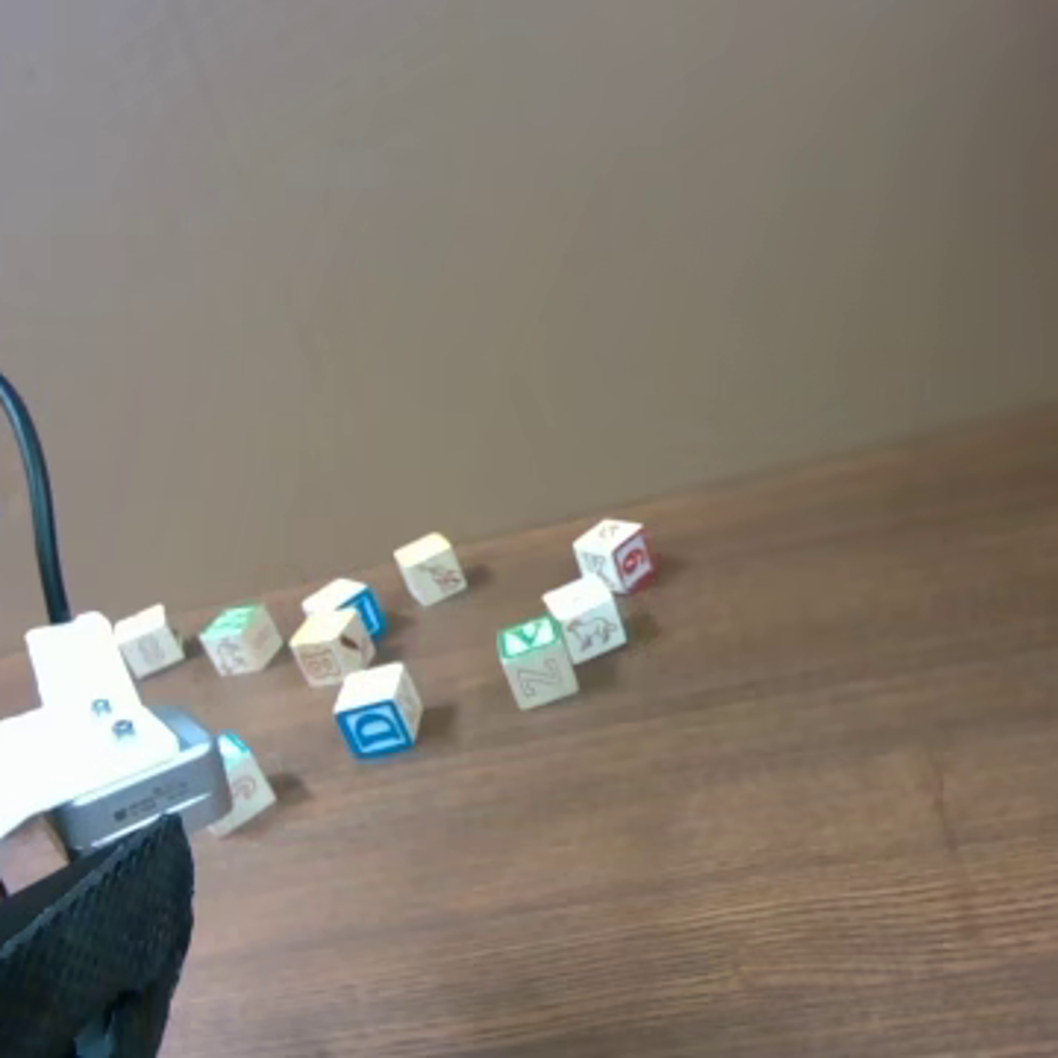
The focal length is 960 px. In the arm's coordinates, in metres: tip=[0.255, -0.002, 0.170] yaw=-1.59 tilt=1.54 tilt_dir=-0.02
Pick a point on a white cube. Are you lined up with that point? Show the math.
White cube: pixel (580, 603)
Going straight down, the gripper lands: below the picture
Error right in the picture ≈ -0.078 m
Error up in the picture ≈ 0.342 m
Picture right, in the arm's axes = (cos(yaw), sin(yaw)) = (cos(-1.59), sin(-1.59)) = (-0.019, -1.000)
Picture up, in the arm's axes = (-sin(yaw), cos(yaw)) = (1.000, -0.019)
Move = error right * picture right + error up * picture up = -0.078 * (-0.019, -1.000) + 0.342 * (1.000, -0.019) = (0.343, 0.072) m
Goal = tip + move = (0.255, -0.002) + (0.343, 0.072) = (0.598, 0.070) m
Length of the move = sqrt(0.343^2 + 0.072^2) = 0.350 m
Lined up (within 0.02 m)? 0.350 >= 0.02, so no
